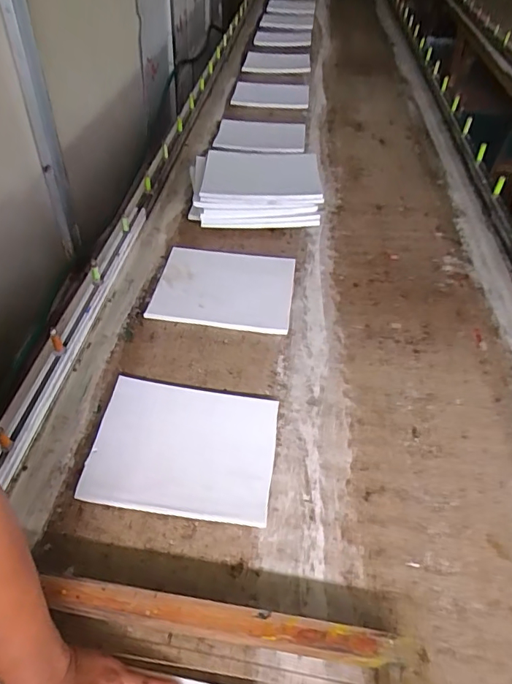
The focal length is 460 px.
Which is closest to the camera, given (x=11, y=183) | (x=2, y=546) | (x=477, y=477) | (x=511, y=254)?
(x=2, y=546)

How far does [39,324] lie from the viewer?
136.2cm

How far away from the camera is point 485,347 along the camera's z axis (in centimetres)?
84.2

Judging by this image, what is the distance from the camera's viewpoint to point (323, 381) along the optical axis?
2.552ft

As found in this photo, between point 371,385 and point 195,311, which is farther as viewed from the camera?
point 195,311

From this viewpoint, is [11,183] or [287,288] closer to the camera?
[287,288]

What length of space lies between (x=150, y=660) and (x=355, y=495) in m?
0.32

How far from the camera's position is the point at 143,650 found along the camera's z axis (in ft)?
1.65

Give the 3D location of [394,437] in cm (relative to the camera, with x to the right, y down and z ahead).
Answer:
(20.3, 14.2, 71.1)

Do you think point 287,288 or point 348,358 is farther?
point 287,288

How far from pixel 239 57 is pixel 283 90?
0.45 metres

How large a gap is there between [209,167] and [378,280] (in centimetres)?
49.7

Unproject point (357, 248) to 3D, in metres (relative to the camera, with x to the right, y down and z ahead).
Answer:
(0.216, -0.203, 1.028)

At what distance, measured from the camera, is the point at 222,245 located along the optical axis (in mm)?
1008

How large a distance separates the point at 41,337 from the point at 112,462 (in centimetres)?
87.2

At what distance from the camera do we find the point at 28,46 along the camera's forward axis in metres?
1.04

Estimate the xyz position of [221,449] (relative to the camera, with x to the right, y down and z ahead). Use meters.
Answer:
(-0.051, 0.155, 0.669)

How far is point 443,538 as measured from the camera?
61.2cm

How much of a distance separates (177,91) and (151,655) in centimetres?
222.5

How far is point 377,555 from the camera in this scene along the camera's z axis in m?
0.59

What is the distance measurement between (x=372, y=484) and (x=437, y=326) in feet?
1.16

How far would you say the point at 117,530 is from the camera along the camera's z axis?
0.59 m

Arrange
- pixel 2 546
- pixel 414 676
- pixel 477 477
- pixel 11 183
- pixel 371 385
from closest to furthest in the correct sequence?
pixel 2 546 < pixel 414 676 < pixel 477 477 < pixel 371 385 < pixel 11 183
